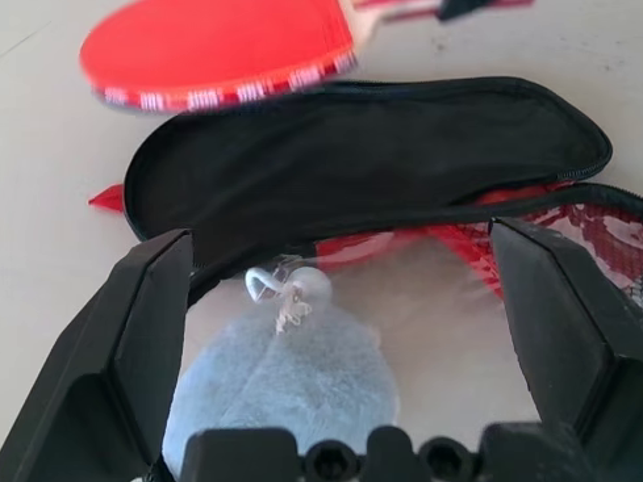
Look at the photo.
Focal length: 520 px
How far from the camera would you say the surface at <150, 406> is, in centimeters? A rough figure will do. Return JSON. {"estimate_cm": 9}
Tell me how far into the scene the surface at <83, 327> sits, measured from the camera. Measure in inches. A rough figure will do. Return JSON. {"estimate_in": 3}
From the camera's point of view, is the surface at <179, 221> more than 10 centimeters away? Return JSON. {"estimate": true}
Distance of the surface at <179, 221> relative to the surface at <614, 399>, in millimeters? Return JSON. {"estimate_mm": 249}
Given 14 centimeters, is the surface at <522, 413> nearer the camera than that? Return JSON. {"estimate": false}
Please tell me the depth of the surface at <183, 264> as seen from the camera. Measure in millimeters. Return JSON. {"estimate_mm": 115}
